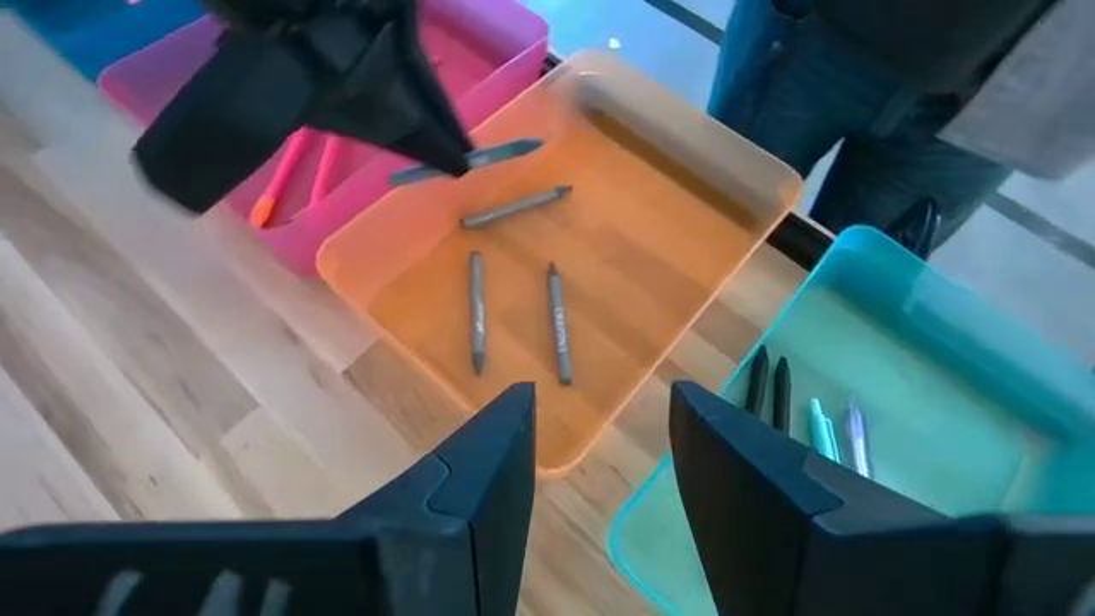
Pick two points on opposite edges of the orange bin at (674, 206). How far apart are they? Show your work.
Real size ≈ 25.6 cm
Edges: (431, 376), (674, 98)
Size in the image = √((674 - 431)² + (376 - 98)²) = 369 px
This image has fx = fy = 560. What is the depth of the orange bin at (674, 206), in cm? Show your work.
Depth = focal length · real size / size in the image = 560 · 25.6 / 369 = 38.9 cm
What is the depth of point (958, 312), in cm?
34.4
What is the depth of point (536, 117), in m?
0.402
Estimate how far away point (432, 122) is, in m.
0.252
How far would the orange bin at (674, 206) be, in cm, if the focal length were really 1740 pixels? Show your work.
Depth = focal length · real size / size in the image = 1740 · 25.6 / 369 = 120.7 cm
